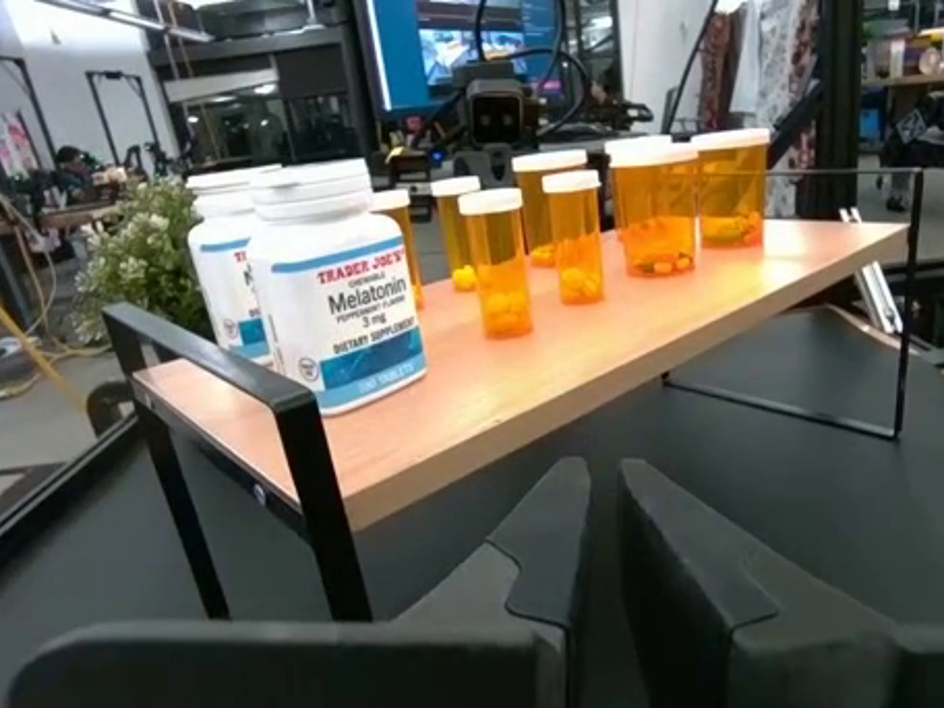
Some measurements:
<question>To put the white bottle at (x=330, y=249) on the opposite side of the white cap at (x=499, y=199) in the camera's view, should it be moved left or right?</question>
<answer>right</answer>
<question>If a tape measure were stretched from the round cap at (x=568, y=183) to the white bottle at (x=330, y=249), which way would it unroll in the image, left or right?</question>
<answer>left</answer>
